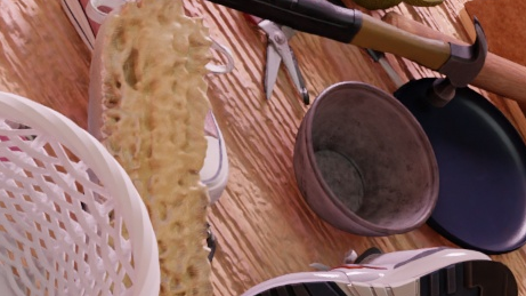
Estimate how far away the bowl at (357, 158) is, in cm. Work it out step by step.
Edge pixels: (363, 82), (363, 236)
True size ≈ 13.7 cm
Size in the image = 236 − 82 = 154 px
Focal length ≈ 1050 px
Depth = focal length × true size ÷ size in the image = 1050 × 13.7 ÷ 154 = 93.4 cm
